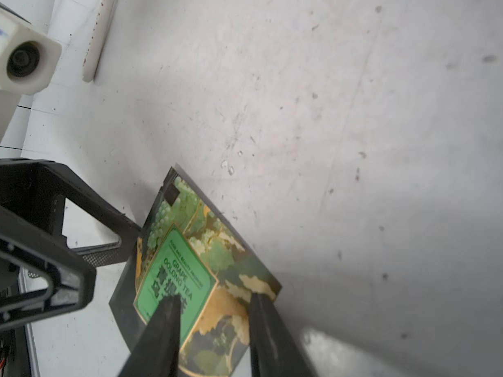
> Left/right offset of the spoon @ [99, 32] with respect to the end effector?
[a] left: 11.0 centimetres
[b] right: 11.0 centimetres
a
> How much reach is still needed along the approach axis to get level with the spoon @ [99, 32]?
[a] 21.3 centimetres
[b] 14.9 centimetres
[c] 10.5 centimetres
a
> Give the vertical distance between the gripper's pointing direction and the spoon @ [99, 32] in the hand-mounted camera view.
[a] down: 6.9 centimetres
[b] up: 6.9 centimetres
b
